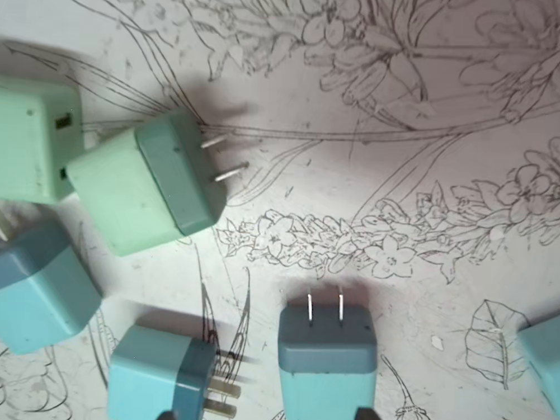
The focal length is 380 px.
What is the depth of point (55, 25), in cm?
14.4
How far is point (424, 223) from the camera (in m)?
0.159
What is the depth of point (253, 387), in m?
0.200
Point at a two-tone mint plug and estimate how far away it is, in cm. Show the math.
Position in the image: (147, 180)
Edge pixels: (90, 214), (210, 158)
Size in the image = √((210 - 90)² + (214 - 158)²) = 132 px
Actual size ≈ 4.9 cm
Distance from the camera = focal length × actual size / size in the image = 380 × 4.9 / 132 = 14.1 cm
